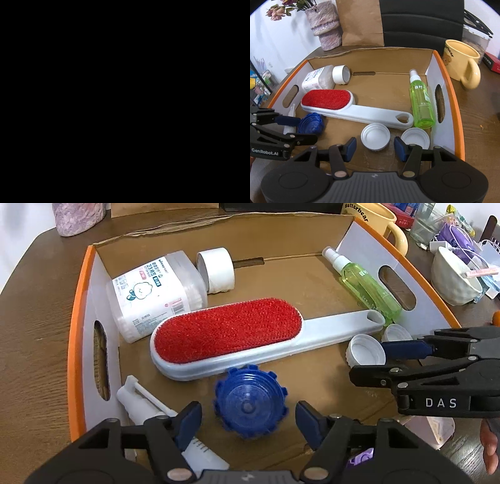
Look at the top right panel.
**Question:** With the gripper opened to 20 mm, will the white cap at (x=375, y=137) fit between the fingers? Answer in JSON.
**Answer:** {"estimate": false}

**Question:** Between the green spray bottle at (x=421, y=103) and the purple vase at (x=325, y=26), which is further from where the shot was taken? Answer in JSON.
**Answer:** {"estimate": "purple vase"}

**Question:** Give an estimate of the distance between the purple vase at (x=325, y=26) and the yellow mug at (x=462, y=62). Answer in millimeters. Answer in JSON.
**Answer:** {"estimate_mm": 493}

